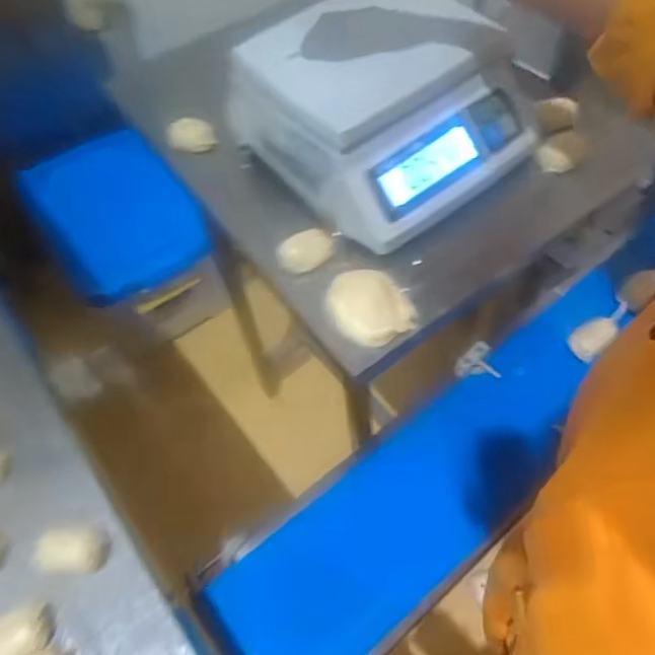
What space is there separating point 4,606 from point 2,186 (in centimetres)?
191.7

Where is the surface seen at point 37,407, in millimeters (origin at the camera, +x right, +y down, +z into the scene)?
(-338, 93, 661)

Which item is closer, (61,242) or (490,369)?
(490,369)

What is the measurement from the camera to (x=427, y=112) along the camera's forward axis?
0.579 metres

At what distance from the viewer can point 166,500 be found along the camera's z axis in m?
1.551

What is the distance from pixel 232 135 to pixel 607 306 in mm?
535

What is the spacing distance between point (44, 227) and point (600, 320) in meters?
1.769

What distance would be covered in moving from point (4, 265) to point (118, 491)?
2.927 ft

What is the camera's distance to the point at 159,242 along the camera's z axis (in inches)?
77.34

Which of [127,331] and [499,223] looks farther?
[127,331]

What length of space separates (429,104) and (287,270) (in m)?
0.221

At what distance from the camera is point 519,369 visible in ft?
2.368

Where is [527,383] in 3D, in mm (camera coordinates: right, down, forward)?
(251, 71, 712)

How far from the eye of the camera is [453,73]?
1.889 feet

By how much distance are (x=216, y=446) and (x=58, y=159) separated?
102.2 centimetres

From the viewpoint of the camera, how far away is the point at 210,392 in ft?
5.604

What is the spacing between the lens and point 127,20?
1399 millimetres

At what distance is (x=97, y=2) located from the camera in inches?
52.90

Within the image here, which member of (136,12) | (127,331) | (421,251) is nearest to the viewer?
(421,251)

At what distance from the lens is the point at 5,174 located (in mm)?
2050

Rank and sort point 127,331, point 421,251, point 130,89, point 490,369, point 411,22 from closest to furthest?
1. point 421,251
2. point 411,22
3. point 490,369
4. point 130,89
5. point 127,331

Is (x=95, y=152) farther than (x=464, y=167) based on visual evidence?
Yes

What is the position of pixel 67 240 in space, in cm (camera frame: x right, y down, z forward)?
(-86.5, -28.8, 188.8)
